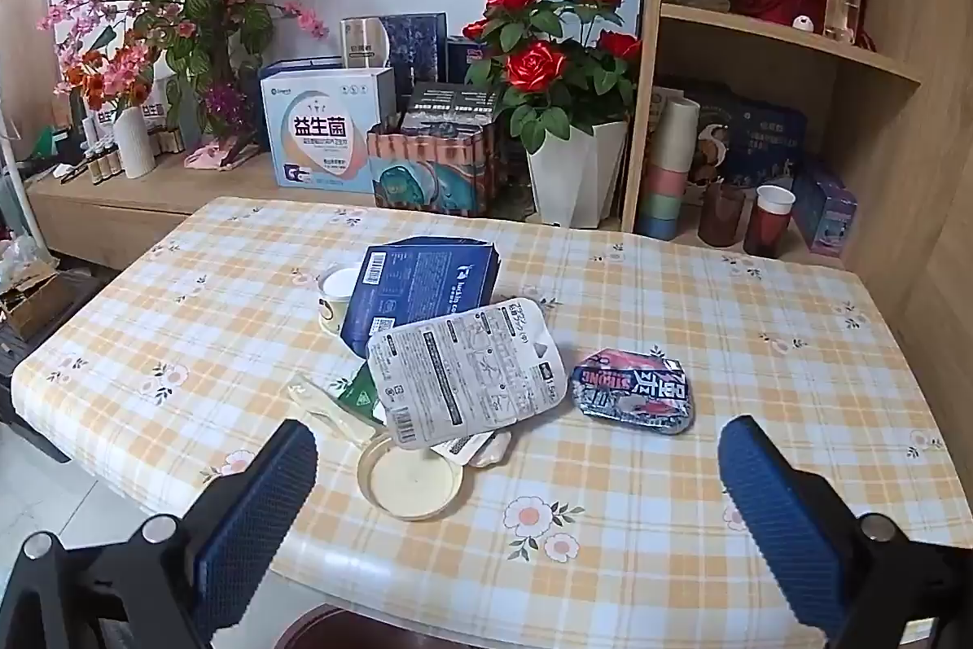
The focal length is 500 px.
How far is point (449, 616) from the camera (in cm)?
31.2
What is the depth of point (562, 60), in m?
0.611
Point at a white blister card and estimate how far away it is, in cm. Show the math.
Location: (488, 367)
Edge pixels: (454, 314), (483, 431)
Span in the image = √((483 − 454)² + (431 − 314)²) = 121 px
Real span ≈ 10.7 cm
Distance from the camera = focal length × real span ÷ span in the image = 500 × 10.7 ÷ 121 = 44.2 cm
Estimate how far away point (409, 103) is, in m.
0.901
